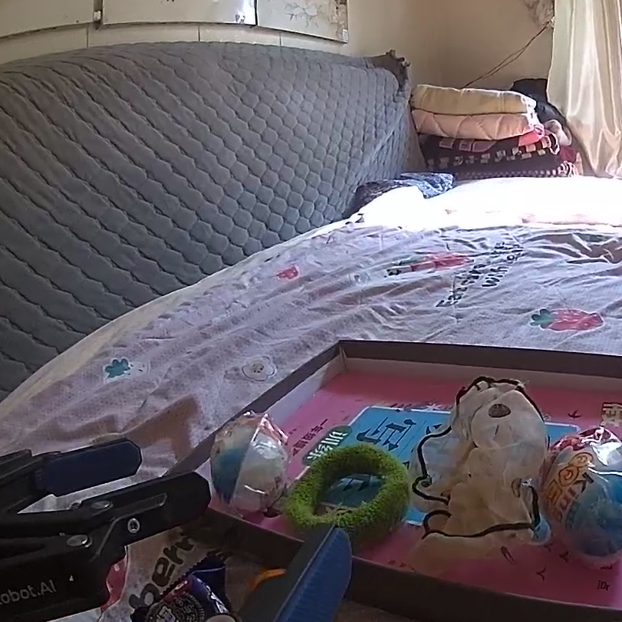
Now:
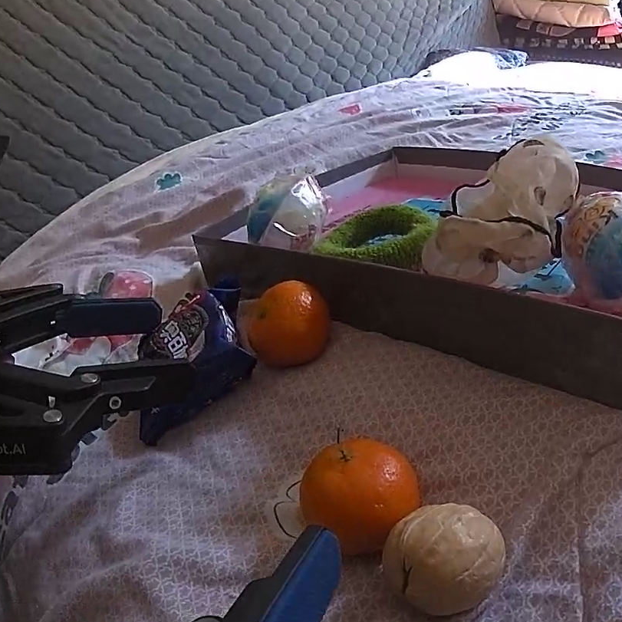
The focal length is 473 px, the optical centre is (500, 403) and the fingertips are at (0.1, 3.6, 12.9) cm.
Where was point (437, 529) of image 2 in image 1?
out of view
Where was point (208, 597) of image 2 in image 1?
out of view
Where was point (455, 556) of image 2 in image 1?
out of view
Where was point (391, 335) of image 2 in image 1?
[386, 610]
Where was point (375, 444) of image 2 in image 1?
out of view
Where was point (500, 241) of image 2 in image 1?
[485, 552]
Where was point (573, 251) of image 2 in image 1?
[551, 514]
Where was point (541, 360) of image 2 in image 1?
out of view
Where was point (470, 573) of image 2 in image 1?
out of view
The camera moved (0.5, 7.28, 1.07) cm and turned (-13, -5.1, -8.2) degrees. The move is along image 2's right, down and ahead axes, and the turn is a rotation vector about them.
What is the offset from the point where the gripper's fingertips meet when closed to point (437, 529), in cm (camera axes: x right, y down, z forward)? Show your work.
In image 1: out of view, so can't triangulate
Depth ≈ 11.8 cm
Right of the camera = (x - centre x) * depth / focal length = (437 - 500) * 11.8 / 473 = -1.6 cm
Down from the camera = (y - centre y) * depth / focal length = (529 - 403) * 11.8 / 473 = 3.1 cm
Offset = (right, down, depth) - fingertips = (-1.6, 3.1, 11.8) - (0.1, 3.6, 12.9) = (-1.7, -0.5, -1.1) cm
Between the fingers? yes
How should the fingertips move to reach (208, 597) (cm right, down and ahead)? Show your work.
In image 1: out of view, so can't triangulate
Depth ≈ 11.8 cm
Right of the camera ≈ -9.1 cm
Down from the camera ≈ 6.1 cm
Offset = (right, down, depth) - fingertips = (-9.1, 6.1, 11.8) - (0.1, 3.6, 12.9) = (-9.2, 2.5, -1.1) cm
Between the fingers? no
